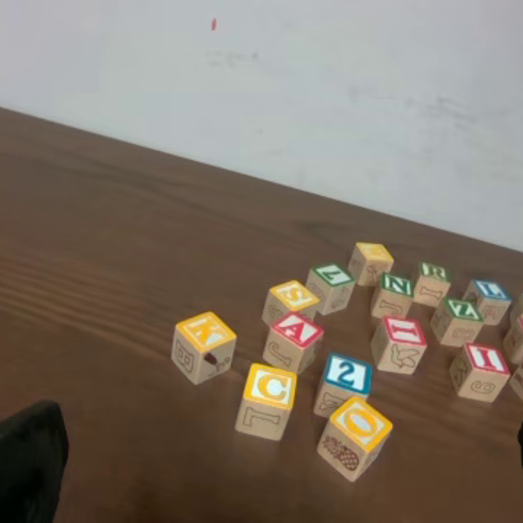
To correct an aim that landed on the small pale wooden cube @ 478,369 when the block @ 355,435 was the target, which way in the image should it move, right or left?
Left
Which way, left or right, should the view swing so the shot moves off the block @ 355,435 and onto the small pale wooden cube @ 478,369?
Right
